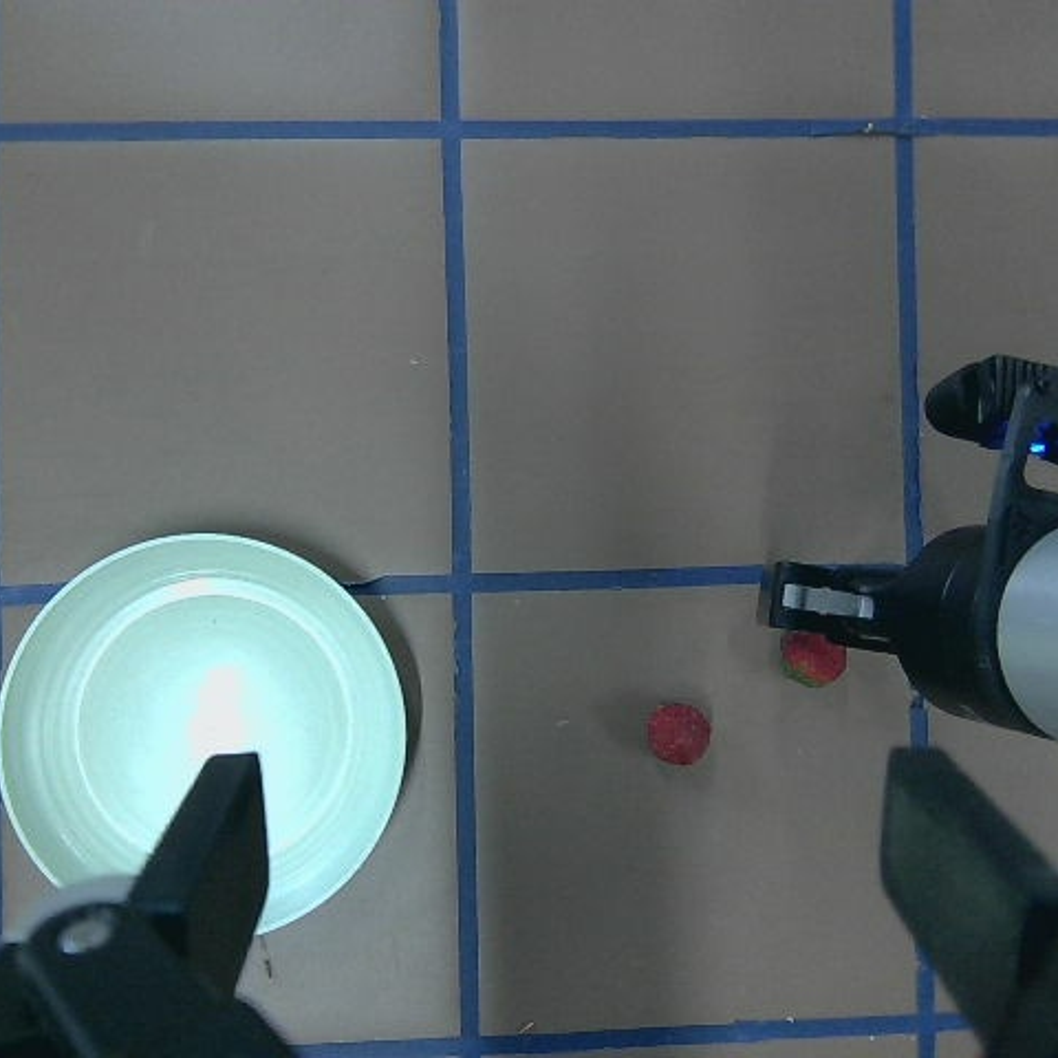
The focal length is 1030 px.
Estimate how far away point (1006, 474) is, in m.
0.336
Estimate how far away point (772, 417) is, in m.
0.534
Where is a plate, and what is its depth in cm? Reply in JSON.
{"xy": [188, 649], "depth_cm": 51.4}
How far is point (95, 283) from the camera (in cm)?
51.9
